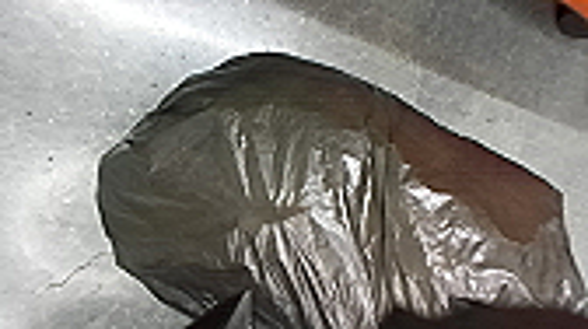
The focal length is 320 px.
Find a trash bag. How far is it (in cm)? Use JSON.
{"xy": [288, 194], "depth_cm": 17.9}
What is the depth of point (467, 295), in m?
0.173
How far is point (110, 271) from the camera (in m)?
0.351
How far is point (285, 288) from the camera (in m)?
0.187
